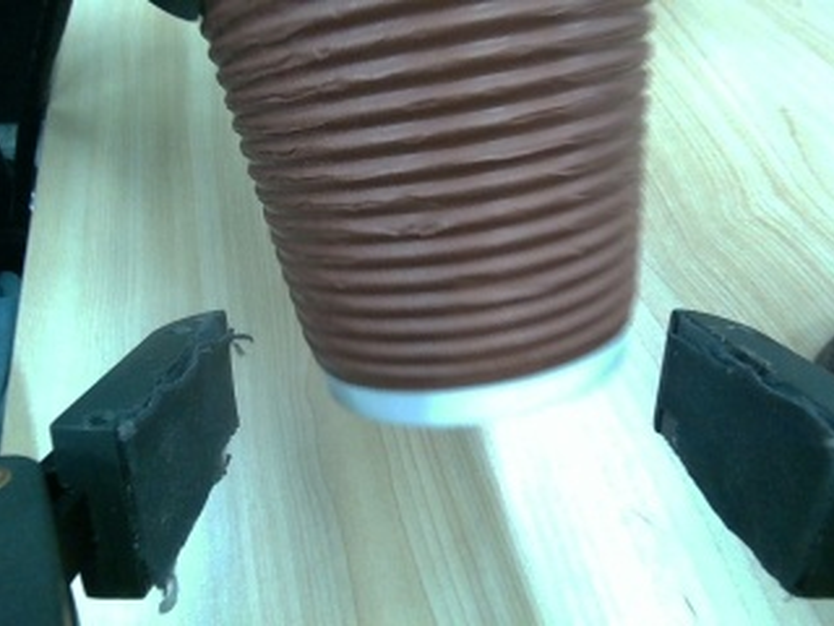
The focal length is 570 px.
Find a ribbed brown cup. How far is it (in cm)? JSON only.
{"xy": [436, 118], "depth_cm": 7.1}
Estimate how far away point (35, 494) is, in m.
0.060
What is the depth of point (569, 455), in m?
0.184
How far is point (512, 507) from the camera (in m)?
0.177
